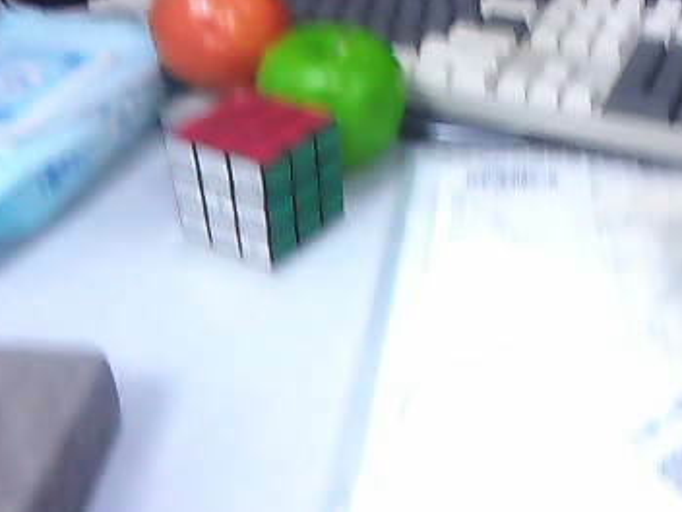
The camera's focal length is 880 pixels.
What's the spatial distance between the spot at pixel column 245, row 134 and the spot at pixel column 566, row 398? Report lengths in centimetres.
=> ~19.1 cm
is the camera less than 20 cm away from the spot at pixel column 161, row 367
=> no
Relative to the camera, is the spot at pixel column 16, row 37 farther off than the spot at pixel column 601, row 326?
=> yes
